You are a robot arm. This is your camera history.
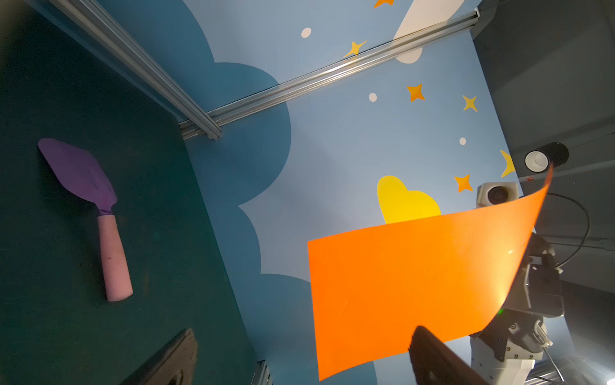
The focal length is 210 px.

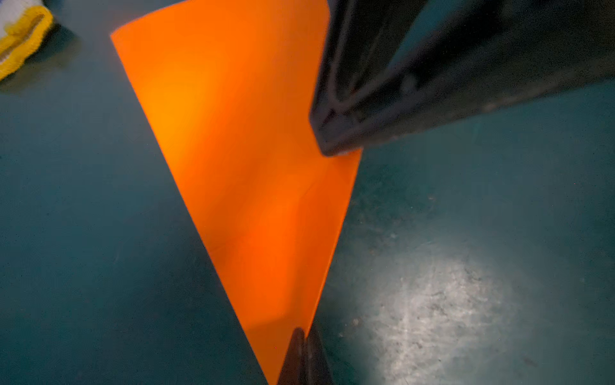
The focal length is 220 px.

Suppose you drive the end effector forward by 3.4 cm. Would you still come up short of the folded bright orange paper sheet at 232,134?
yes
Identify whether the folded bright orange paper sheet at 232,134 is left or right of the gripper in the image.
left
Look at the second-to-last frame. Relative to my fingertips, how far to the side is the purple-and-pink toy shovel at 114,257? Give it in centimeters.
left 23.0 cm
